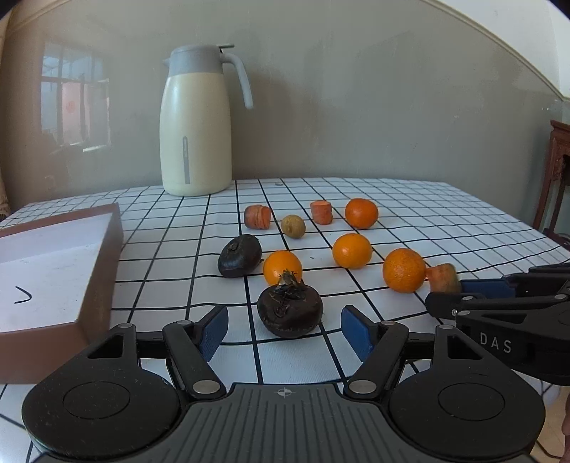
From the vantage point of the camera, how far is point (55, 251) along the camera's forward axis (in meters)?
0.243

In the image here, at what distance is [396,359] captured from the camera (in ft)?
0.238

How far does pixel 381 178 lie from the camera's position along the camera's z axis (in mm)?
610

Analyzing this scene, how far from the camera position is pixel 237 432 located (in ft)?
0.148

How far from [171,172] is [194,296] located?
0.296 m

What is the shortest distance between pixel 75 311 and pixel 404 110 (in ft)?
2.415

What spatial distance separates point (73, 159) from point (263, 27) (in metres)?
0.527

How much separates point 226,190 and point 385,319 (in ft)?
1.226

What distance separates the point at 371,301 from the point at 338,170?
1.510 feet

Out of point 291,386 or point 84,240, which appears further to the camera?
point 84,240

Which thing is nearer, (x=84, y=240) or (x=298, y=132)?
(x=84, y=240)

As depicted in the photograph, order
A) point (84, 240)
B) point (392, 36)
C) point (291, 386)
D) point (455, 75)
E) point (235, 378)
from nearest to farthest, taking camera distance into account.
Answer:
point (291, 386) < point (235, 378) < point (84, 240) < point (392, 36) < point (455, 75)

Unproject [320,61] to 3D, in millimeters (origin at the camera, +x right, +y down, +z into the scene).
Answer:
(77, -410, 484)

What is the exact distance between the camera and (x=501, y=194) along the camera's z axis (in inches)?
29.12

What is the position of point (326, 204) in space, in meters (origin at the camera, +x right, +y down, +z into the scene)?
(0.053, -0.054, 0.340)

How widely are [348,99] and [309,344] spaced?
22.00 inches

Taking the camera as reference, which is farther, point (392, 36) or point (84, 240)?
point (392, 36)

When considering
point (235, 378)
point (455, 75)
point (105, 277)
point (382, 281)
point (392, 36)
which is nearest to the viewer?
point (235, 378)

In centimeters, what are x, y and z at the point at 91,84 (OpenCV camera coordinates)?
(-43.8, -36.6, 39.6)

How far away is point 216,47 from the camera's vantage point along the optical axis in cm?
35.3

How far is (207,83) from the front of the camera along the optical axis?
368 millimetres

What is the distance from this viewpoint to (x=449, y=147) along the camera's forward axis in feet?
2.053

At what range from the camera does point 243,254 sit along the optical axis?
0.224 metres
